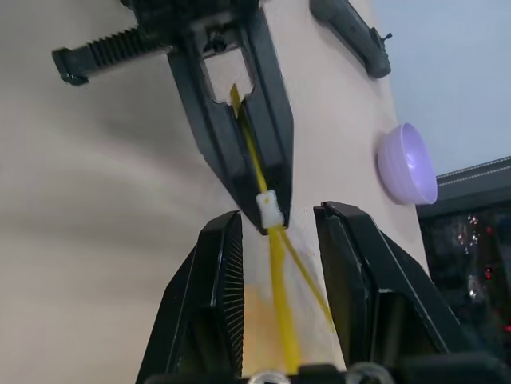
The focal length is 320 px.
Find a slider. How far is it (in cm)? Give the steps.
Pixel: (268, 209)
Opposite edges: (264, 193), (274, 226)
Apparent size = √((274 - 264)² + (226 - 193)²) = 34 px
Real size ≈ 1.3 cm
Depth = focal length · real size / apparent size = 320 · 1.3 / 34 = 12.2 cm
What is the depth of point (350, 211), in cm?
8.0
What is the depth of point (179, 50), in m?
0.116
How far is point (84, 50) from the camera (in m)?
0.119
